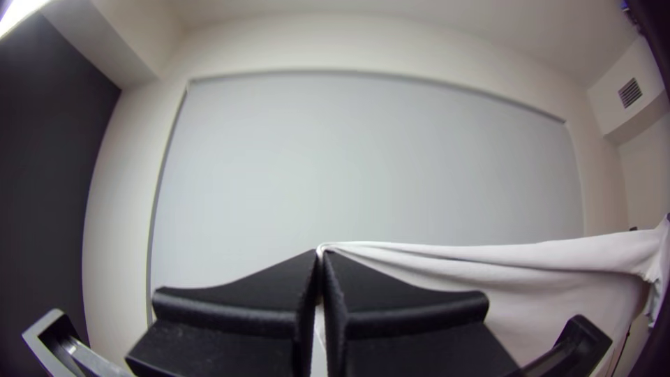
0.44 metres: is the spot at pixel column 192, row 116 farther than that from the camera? yep
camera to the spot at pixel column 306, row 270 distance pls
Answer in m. ~0.070 metres
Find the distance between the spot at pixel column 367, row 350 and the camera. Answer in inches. ~1.4 inches
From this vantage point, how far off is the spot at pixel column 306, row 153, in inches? ~29.3 inches
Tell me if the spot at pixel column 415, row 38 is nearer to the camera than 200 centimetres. yep
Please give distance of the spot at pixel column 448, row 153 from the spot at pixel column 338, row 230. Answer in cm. ~43.8 centimetres
